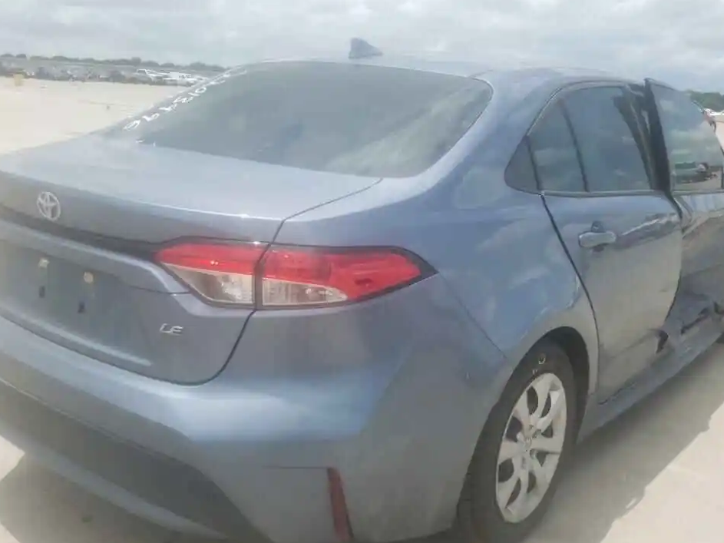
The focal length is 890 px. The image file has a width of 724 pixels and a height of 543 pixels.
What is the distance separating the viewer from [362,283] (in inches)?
87.8

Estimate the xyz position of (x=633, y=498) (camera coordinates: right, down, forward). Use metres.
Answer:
(1.03, 0.86, 3.35)

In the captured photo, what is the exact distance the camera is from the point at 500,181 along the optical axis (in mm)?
2777

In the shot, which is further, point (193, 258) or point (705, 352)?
point (705, 352)

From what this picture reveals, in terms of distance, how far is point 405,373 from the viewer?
2293 mm

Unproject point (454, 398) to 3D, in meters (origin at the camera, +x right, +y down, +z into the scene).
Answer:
(0.25, 0.35, 2.43)

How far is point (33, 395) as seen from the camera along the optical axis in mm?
2523

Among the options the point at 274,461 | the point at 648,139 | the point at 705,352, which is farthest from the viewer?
the point at 705,352

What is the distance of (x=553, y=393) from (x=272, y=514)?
3.81 ft

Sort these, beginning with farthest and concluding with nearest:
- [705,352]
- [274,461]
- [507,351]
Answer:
[705,352] > [507,351] > [274,461]

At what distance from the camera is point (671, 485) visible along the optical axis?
3.46m

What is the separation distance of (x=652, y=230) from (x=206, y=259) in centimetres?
211

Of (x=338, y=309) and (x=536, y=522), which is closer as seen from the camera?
(x=338, y=309)

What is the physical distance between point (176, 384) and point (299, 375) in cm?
32

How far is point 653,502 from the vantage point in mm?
3315

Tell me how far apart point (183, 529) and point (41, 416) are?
0.56 m

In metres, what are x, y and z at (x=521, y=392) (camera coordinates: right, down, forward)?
(0.49, 0.37, 2.74)

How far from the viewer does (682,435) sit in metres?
3.95

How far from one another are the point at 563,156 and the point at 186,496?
178 cm

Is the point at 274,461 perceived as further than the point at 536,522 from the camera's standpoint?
No

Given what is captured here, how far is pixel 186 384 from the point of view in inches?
88.2

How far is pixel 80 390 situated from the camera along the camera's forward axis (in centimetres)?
237

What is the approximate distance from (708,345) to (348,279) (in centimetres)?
299
